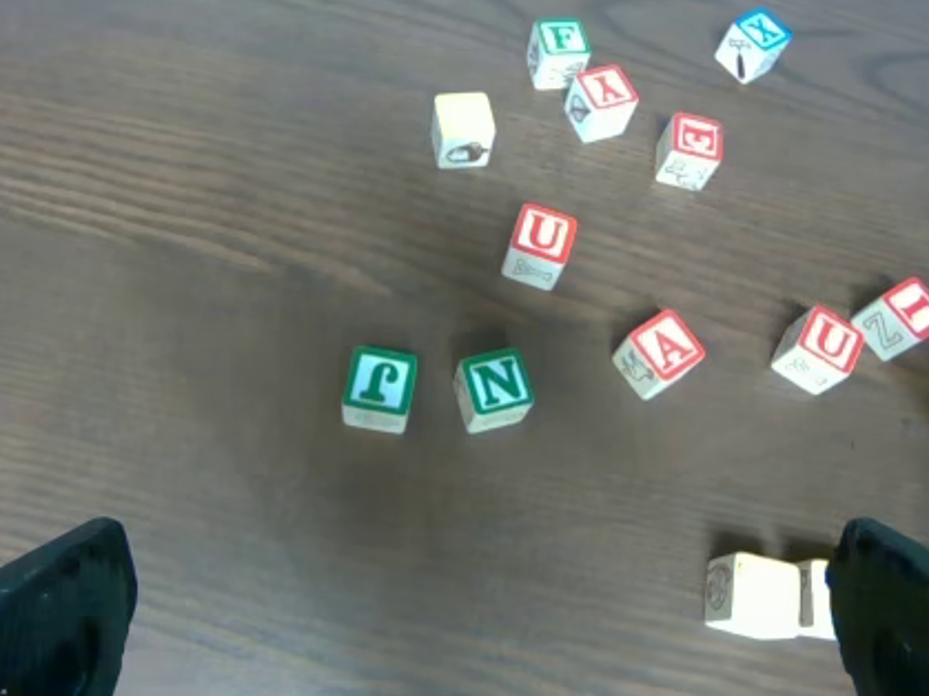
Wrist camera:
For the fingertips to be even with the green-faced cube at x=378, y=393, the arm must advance 206 millimetres.
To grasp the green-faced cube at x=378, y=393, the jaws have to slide left.
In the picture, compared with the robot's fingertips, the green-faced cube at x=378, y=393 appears higher.
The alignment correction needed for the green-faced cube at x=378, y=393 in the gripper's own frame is 44 millimetres left and 107 millimetres down.
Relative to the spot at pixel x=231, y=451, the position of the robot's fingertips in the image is lower.
